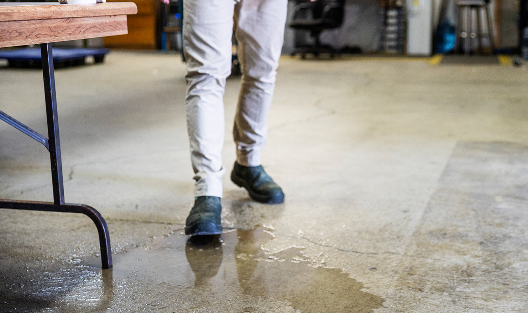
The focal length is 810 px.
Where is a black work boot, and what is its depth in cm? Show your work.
Position in the image: (257, 184)
Endpoints: (233, 167), (283, 201)
Span in pixels = √((283 - 233)² + (201 - 167)²) = 60 px
True span ≈ 22.0 cm
Distance from the camera = focal length × true span / span in pixels = 810 × 22.0 / 60 = 297.0 cm
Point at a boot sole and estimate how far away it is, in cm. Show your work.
Position in the image: (256, 196)
Endpoints: (231, 179), (281, 202)
Span in pixels = √((281 - 231)² + (202 - 179)²) = 55 px
True span ≈ 20.1 cm
Distance from the camera = focal length × true span / span in pixels = 810 × 20.1 / 55 = 296.0 cm
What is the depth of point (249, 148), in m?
2.962
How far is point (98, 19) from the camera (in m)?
2.278
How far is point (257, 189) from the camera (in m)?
2.934
